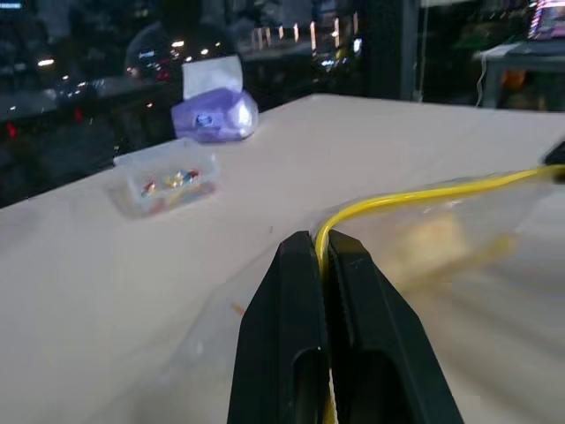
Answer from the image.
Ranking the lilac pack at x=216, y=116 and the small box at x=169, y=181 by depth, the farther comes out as the lilac pack.
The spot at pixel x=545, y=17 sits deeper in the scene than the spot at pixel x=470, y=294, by 95.7 centimetres.
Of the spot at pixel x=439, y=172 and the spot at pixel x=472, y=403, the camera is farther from the spot at pixel x=439, y=172.
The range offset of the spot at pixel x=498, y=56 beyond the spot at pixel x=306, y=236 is 104.7 centimetres.
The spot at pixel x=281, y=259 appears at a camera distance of 7.9 centimetres.
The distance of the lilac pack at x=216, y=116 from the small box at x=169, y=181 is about 17.8 centimetres.
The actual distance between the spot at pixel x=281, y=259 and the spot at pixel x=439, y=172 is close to 35.2 centimetres.
